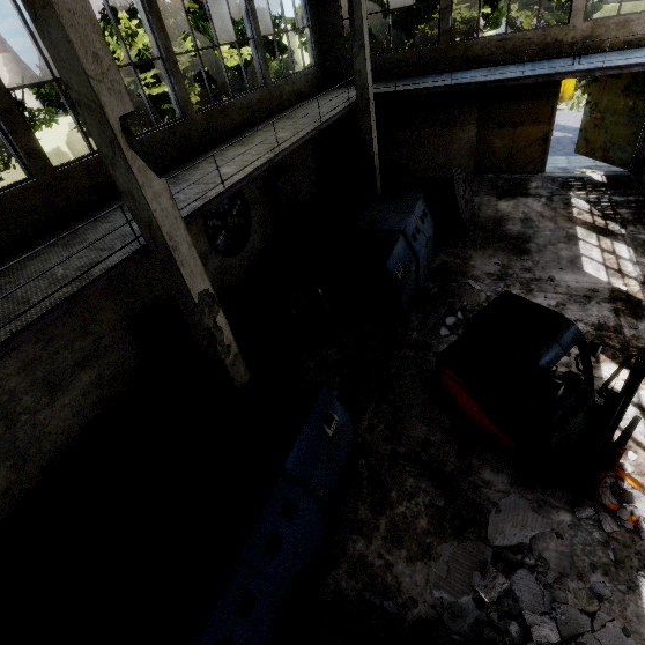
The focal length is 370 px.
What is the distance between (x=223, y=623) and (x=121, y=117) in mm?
6016

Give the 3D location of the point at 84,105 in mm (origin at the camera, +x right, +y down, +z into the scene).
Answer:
(-2926, -2685, 4476)

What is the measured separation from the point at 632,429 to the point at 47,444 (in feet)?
33.4

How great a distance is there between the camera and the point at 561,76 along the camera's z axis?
10.6 meters

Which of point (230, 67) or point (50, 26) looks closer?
point (50, 26)

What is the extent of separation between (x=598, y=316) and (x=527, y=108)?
9.64 m

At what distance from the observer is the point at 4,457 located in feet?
22.3

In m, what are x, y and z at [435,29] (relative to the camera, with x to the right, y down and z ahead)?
(5.44, -14.14, 17.00)

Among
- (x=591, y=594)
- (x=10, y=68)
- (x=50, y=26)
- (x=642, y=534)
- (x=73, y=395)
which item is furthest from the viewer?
(x=10, y=68)

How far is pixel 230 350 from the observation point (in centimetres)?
735

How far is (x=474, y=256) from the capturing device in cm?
1111

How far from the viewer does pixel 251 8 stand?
10.6 metres

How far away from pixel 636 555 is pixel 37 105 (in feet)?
315

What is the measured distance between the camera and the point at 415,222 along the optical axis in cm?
993

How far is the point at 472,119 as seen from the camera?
46.7 feet

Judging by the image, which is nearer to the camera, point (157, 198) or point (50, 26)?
point (50, 26)

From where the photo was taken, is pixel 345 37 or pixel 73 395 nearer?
pixel 73 395

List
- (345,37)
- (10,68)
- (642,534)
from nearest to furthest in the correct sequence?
(642,534), (345,37), (10,68)

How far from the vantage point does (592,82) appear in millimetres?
13943

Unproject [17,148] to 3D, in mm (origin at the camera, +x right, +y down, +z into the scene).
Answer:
(-5144, -2958, 6193)

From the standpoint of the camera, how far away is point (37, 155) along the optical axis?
21.1ft

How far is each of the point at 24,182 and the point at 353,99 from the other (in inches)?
399

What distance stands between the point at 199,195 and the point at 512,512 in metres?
7.68
